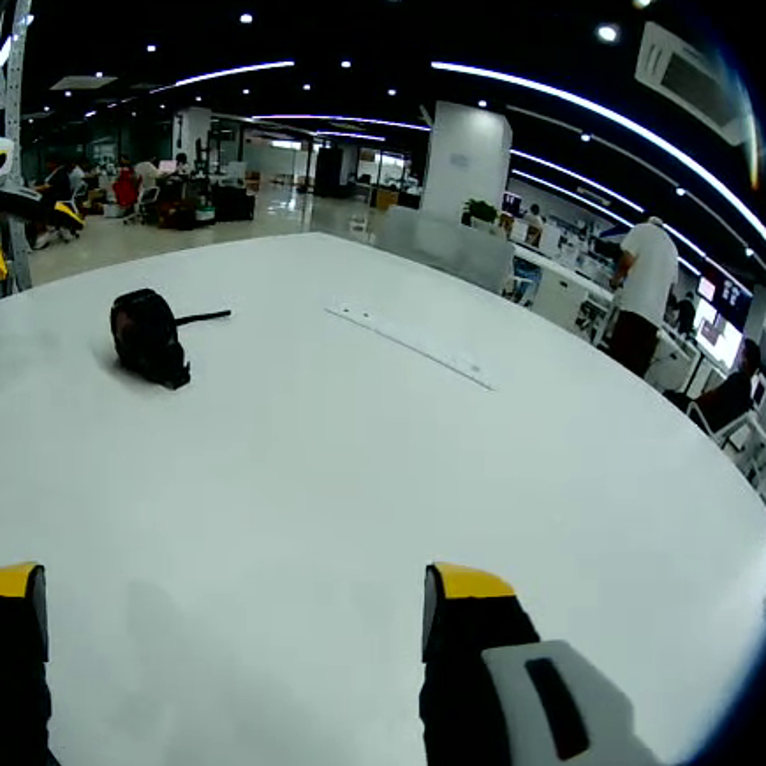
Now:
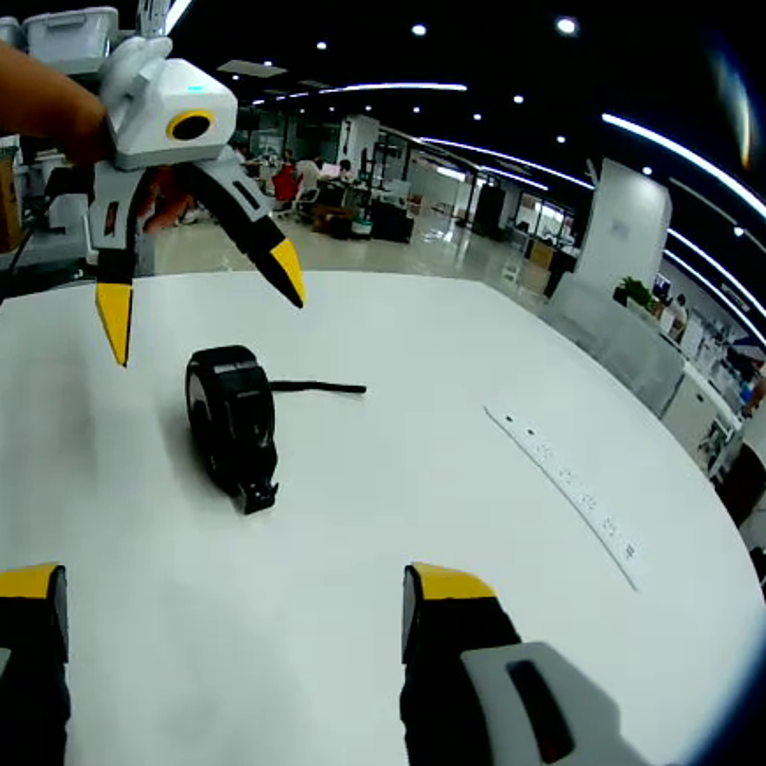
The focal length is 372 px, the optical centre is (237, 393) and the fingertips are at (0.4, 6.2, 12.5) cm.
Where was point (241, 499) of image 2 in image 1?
[167, 383]
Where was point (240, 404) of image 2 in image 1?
[155, 316]
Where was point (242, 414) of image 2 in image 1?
[157, 324]
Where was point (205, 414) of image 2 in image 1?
[133, 332]
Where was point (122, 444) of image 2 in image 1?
[75, 382]
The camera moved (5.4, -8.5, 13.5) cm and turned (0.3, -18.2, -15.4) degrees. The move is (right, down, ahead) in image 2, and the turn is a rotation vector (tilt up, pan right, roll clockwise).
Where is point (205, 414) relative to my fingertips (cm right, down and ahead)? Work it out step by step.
In image 1: (133, 332)
Lens distortion: small
Corrected for the turn = (133, 332) rotated by (-0.3, 18.2, 15.4) degrees = (271, 327)
Disparity in y = 327 − 414 = -87 px
Pixels from centre = 327 − 393 = -66 px
Depth = (focal length × move down − pixels from centre × move ahead) ÷ disparity = (372 × (-8.5) − (-66) × 13.5) ÷ (-87) = (-3162 − (-891)) ÷ (-87) = -2271 ÷ (-87) = 26.1 cm
Right of the camera = (x − centre x) × depth ÷ focal length = (205 − 237) × 26.1 ÷ 372 = -2.2 cm
Down from the camera = (y − centre y) × depth ÷ focal length = (414 − 393) × 26.1 ÷ 372 = 1.5 cm
From the fingertips = (right, down, depth) − fingertips = (-2.2, 1.5, 26.1) − (0.4, 6.2, 12.5) = (-2.6, -4.7, 13.6) cm
If I closed now, would that point be between the fingertips? no
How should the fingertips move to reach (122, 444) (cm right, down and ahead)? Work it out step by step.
In image 1: (75, 382)
Lens distortion: too large to triangulate
Depth by eye ≈ 29.4 cm
Right of the camera ≈ -9.4 cm
Down from the camera ≈ 4.2 cm
From the fingertips = (right, down, depth) − fingertips = (-9.4, 4.2, 29.4) − (0.4, 6.2, 12.5) = (-9.8, -2.0, 16.9) cm
If I closed now, would that point be between the fingertips? no
